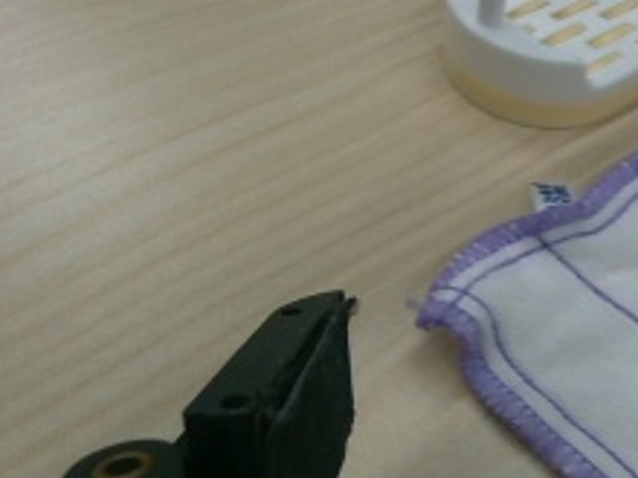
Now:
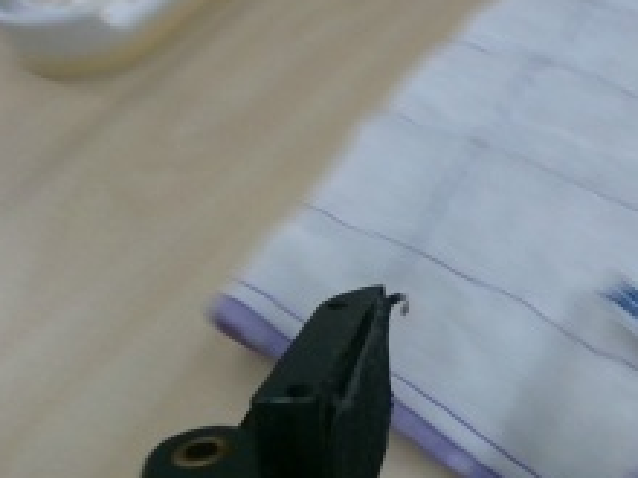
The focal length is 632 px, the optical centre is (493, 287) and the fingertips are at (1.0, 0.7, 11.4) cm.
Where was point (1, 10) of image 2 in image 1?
[479, 20]
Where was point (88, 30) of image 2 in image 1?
[564, 77]
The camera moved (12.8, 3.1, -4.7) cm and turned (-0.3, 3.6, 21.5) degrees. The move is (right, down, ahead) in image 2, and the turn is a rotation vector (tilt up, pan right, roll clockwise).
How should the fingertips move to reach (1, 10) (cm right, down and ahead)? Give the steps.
Same point in image 1: (479, 20)
Lens distortion: small
With the camera's turn undone = (479, 20) rotated by (0.3, -3.6, -21.5) degrees = (341, 45)
Shift in x = 341 - 1 = 340 px
Pixels from centre = 341 - 493 = -152 px
Depth = (focal length × move right - pixels from centre × move ahead) / shift = (632 × 12.8 - (-152) × (-4.7)) / 340 = (8089.6 - 714.4) / 340 = 7375.2 / 340 = 21.7 cm
Right of the camera ≈ -17.1 cm
Down from the camera ≈ -9.7 cm
Offset = (right, down, depth) - fingertips = (-17.1, -9.7, 21.7) - (1.0, 0.7, 11.4) = (-18.1, -10.4, 10.3) cm
Between the fingers? no
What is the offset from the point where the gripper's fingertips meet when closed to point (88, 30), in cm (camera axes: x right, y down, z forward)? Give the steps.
Same point in image 1: (564, 77)
Lens distortion: small
With the camera's turn undone = (564, 77) rotated by (0.3, -3.6, -21.5) degrees = (443, 70)
Shift in x = 443 - 88 = 355 px
Pixels from centre = 443 - 493 = -50 px
Depth = (focal length × move right - pixels from centre × move ahead) / shift = (632 × 12.8 - (-50) × (-4.7)) / 355 = (8089.6 - 235) / 355 = 7854.6 / 355 = 22.1 cm
Right of the camera ≈ -14.3 cm
Down from the camera ≈ -9.1 cm
Offset = (right, down, depth) - fingertips = (-14.3, -9.1, 22.1) - (1.0, 0.7, 11.4) = (-15.3, -9.8, 10.7) cm
Between the fingers? no
